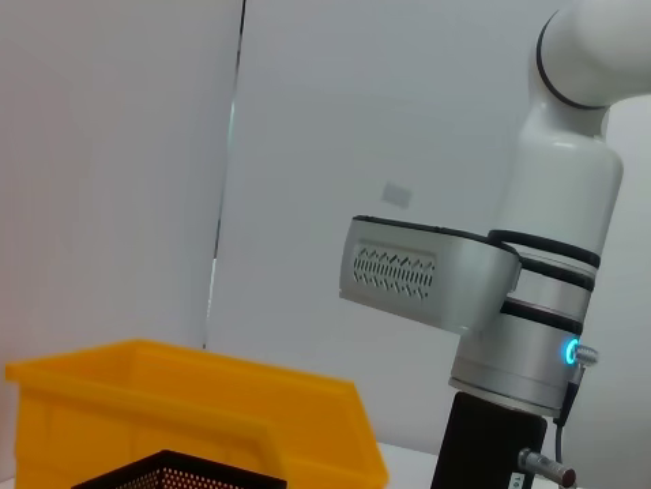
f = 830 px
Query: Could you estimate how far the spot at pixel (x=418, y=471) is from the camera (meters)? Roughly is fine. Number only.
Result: 0.78
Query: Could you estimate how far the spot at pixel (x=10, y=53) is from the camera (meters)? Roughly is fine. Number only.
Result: 0.60
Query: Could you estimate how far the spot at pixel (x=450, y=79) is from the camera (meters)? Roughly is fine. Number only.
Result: 0.85
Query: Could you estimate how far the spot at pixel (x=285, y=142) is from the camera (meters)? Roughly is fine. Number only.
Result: 0.91
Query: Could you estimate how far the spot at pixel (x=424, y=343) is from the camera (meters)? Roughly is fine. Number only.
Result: 0.86
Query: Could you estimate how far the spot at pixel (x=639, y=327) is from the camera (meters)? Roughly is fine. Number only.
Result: 2.61
